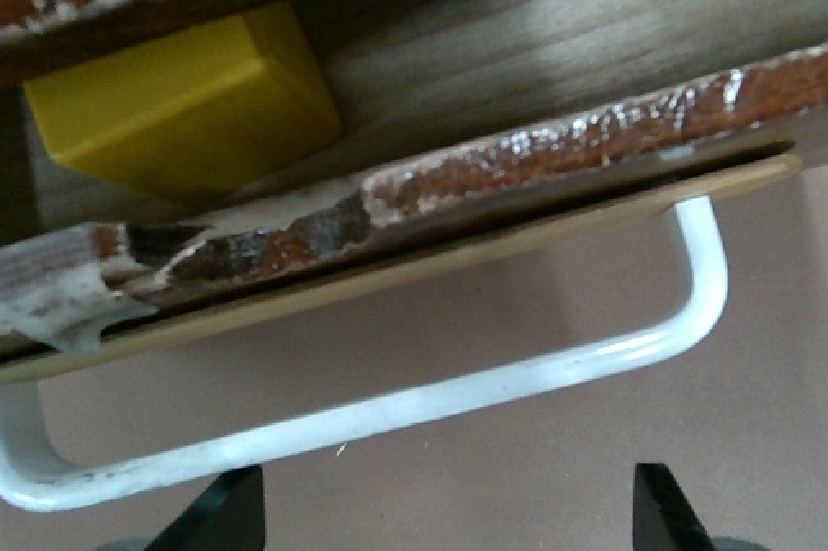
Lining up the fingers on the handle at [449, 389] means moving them 0 cm right and 4 cm up.
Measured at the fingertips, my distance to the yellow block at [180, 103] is 11 cm.
